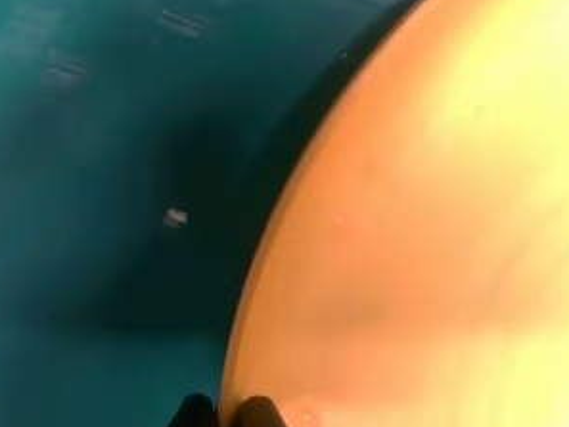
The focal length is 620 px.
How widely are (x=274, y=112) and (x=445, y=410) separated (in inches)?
2.34

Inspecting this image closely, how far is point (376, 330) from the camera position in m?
0.103

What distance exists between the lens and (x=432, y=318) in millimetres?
104

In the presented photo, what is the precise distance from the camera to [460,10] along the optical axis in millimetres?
97

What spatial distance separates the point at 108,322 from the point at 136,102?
4.3 cm

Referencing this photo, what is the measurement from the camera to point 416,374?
0.347 feet

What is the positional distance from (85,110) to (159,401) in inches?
2.29

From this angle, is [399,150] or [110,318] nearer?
[399,150]

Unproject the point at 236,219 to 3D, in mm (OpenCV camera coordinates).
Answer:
(-9, 1, 117)

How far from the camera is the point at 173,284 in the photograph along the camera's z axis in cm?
11.8

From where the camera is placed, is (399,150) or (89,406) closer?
(399,150)

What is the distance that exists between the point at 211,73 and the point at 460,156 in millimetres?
46

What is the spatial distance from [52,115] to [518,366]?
0.306ft

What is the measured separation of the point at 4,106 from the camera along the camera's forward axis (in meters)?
0.112

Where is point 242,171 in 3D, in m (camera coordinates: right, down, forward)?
(-0.008, -0.008, 0.115)

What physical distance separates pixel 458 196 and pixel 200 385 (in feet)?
0.198

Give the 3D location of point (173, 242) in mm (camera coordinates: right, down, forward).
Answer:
(-21, 5, 117)

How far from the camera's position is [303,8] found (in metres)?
0.112

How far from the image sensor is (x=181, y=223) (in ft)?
0.381

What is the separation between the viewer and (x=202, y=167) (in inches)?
4.53
